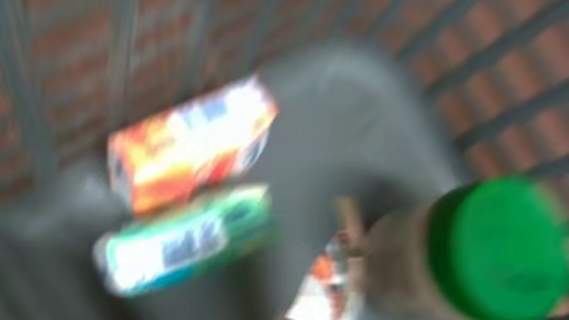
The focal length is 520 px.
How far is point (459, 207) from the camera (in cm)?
22.6
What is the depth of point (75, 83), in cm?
17.9
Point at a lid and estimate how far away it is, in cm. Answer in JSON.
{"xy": [499, 261], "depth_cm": 22.5}
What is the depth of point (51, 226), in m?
0.25
